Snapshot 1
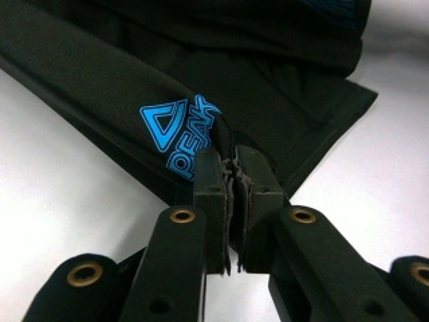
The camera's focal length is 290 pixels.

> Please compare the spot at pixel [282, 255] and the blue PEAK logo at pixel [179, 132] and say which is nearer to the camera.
Going with the spot at pixel [282, 255].
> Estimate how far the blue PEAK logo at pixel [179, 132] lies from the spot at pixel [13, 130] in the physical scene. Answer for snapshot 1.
0.122 m or so.
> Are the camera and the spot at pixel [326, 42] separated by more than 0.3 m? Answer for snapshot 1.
no
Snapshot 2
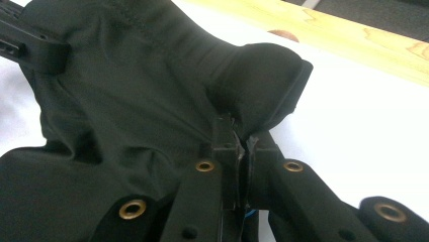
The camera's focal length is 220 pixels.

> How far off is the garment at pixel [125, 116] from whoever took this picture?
Somewhere near 0.131 m.
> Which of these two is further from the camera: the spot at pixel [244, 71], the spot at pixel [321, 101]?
The spot at pixel [321, 101], I'd say.
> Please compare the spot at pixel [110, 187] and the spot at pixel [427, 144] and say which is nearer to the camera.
The spot at pixel [110, 187] is in front.
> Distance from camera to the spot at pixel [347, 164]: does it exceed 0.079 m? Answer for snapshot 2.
yes
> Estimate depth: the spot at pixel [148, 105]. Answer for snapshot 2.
I'd estimate 0.126 m.
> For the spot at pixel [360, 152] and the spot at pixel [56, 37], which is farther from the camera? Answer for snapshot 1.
My answer is the spot at pixel [360, 152].
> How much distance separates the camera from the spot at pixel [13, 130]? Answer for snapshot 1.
The depth is 0.176 m.
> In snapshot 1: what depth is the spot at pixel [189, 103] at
I'd say 0.130 m.
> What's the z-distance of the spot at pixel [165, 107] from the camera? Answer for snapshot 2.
The camera is 0.124 m from the spot at pixel [165, 107].
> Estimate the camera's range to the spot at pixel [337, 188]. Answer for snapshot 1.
Estimated at 0.178 m.
